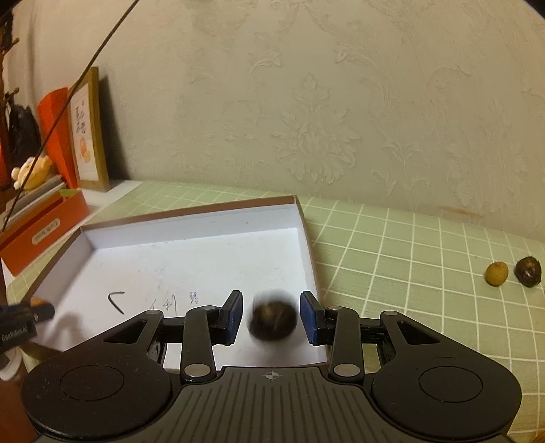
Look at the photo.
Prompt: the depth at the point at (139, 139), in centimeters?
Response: 52.5 centimeters.

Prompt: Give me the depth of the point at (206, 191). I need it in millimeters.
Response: 434 millimeters.

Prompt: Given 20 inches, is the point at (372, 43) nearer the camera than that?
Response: Yes.

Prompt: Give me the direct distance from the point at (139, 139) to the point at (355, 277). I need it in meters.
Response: 0.562 meters.

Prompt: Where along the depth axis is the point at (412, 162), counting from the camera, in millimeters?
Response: 301 millimeters.

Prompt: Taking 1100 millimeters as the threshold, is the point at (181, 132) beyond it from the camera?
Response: No.

